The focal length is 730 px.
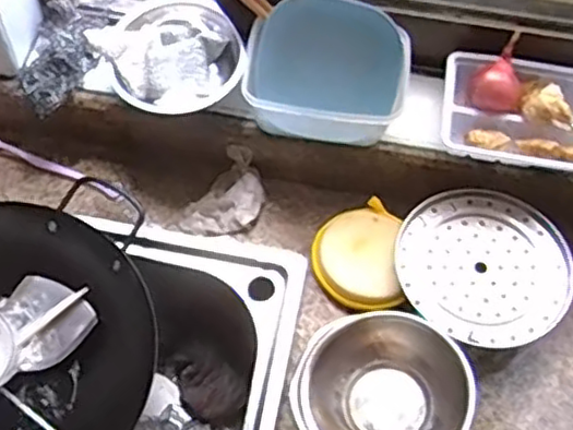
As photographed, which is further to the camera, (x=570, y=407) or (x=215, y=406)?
(x=215, y=406)

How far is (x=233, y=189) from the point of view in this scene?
2.623 feet

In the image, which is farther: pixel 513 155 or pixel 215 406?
pixel 215 406

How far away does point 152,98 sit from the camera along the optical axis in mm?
757

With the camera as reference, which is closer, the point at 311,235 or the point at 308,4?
the point at 308,4

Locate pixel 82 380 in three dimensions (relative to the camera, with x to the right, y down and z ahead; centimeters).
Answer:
(-21.1, 17.1, 74.9)

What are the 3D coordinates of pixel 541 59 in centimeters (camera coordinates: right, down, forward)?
(26.5, -16.1, 76.3)

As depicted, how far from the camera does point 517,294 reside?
715mm

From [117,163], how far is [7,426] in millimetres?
302

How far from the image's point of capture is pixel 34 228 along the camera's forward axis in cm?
76.5

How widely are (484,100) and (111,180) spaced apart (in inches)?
16.28

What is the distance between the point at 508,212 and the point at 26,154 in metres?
0.540

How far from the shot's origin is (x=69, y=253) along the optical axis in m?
0.775

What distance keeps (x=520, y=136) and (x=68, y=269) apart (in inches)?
19.40

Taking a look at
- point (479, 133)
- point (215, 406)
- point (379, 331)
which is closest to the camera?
point (379, 331)

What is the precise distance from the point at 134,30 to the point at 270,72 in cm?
16.5

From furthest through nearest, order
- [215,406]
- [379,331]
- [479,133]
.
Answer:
[215,406] > [479,133] > [379,331]

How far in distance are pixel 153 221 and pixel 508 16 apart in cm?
42.9

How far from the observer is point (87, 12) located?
808mm

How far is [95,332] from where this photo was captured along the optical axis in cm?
76.5

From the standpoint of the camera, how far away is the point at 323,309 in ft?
2.464

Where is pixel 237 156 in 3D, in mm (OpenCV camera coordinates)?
(-53, -63, 786)

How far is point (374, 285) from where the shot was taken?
734 mm
